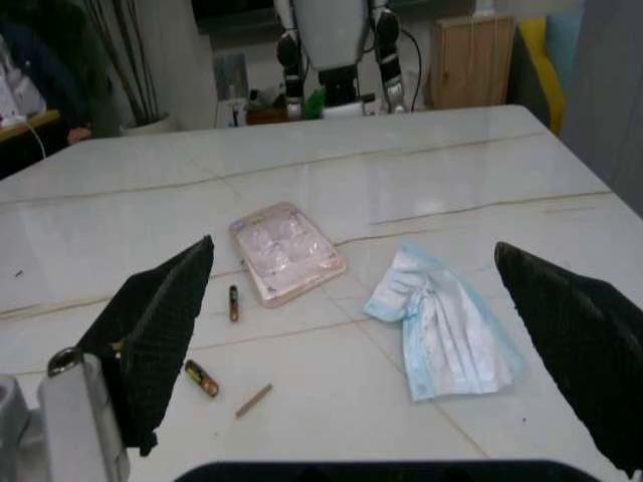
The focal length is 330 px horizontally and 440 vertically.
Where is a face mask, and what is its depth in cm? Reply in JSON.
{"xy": [458, 350], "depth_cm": 28.9}
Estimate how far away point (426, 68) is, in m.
2.29
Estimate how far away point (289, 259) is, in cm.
41.0
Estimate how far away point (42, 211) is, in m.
0.66
